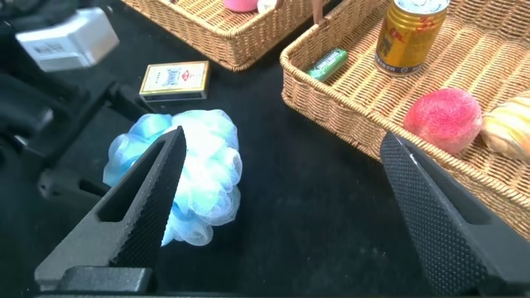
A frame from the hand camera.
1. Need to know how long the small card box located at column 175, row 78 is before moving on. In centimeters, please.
10.0 centimeters
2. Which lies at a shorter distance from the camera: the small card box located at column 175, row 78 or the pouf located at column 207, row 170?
the pouf
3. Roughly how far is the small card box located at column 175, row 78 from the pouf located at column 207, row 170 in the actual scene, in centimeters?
21.8 centimeters
